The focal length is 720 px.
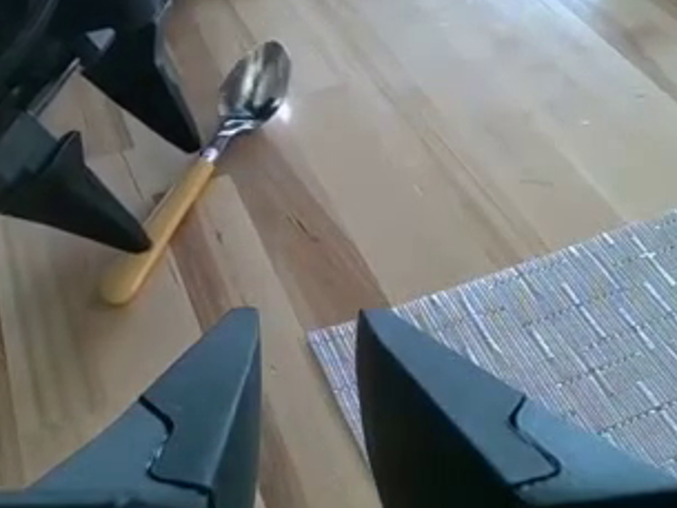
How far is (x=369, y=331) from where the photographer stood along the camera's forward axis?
9.9 cm

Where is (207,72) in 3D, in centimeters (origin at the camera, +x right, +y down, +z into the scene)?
(-8.4, -11.6, 44.6)

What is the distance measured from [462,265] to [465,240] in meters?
0.02

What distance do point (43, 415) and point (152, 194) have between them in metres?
0.13

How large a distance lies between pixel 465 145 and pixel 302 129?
92 millimetres

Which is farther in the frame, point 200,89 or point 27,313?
point 200,89

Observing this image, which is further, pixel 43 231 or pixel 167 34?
pixel 167 34

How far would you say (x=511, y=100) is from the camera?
44.2cm

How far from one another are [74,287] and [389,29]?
273 mm

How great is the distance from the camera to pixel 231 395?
74 mm

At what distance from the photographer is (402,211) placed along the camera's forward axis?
1.255 feet

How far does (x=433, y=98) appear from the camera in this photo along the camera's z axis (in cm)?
44.0

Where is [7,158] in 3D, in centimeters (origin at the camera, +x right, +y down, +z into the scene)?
(-12.2, -3.5, 25.1)

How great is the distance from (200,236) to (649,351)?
215 millimetres

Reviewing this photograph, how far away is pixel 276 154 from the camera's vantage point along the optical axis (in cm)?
40.4

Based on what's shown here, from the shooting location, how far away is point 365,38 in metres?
0.47

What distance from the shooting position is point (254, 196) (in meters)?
0.38

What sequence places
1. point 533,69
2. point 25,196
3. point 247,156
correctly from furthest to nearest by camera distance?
point 533,69
point 247,156
point 25,196

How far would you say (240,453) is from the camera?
0.07 meters

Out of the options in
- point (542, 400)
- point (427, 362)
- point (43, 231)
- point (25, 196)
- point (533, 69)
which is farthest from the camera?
point (533, 69)

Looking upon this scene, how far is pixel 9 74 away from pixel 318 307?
0.563 ft

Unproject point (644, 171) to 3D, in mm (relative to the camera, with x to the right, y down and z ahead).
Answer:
(164, -45, 410)

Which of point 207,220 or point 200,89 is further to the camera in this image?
point 200,89
